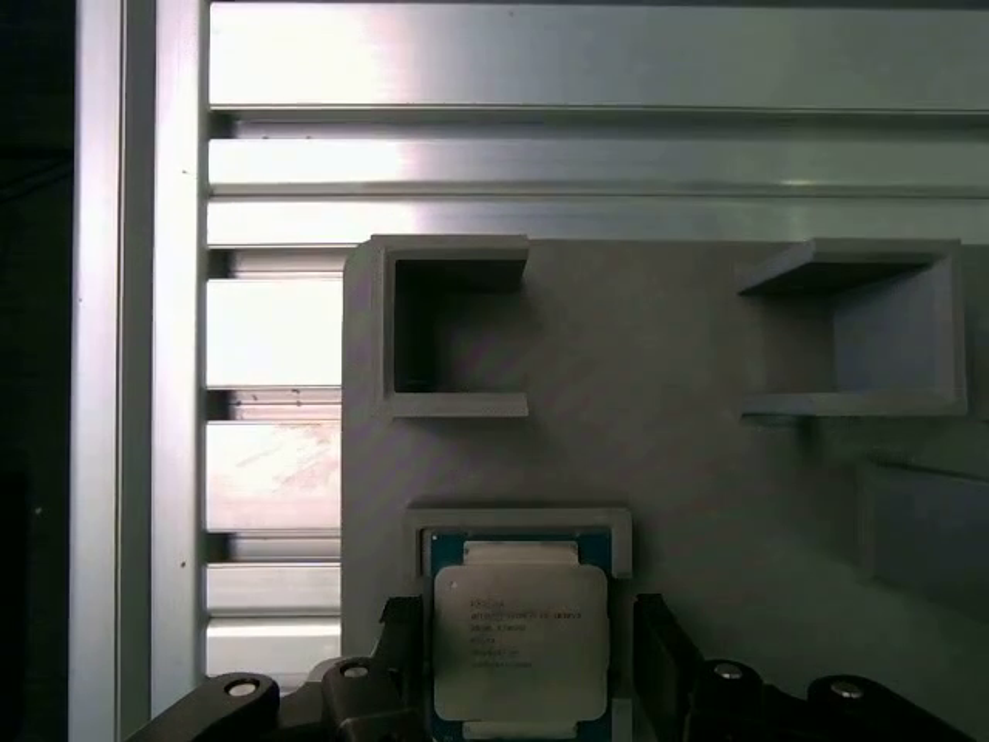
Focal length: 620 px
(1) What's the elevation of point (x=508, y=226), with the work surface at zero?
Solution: It's 0.0 cm up.
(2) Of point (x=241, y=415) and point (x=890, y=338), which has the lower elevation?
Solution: Point (x=241, y=415) is lower.
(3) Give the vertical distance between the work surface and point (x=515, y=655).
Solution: Its height is 2.6 cm.
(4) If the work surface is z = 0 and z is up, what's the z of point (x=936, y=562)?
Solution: Its height is 3.3 cm.
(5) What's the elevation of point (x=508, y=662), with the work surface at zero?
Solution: It's 2.6 cm up.
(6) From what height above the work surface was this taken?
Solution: The camera is at 17.4 cm.
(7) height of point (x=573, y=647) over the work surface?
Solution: Its height is 2.5 cm.
